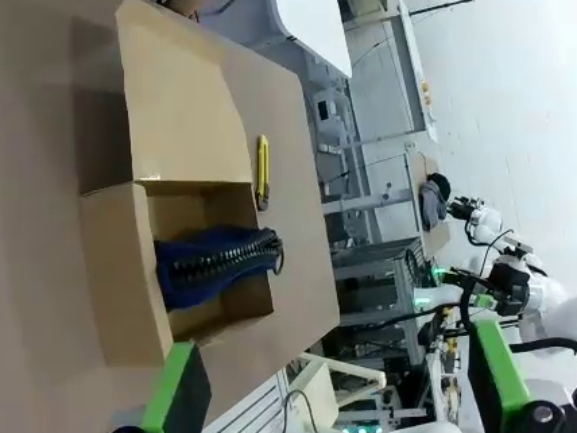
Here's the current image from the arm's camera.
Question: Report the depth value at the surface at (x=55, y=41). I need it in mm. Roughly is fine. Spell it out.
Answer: Four hundred seventy-three millimetres

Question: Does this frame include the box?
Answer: Yep

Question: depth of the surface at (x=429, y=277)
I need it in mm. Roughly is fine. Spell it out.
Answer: Two thousand six hundred eighty-three millimetres

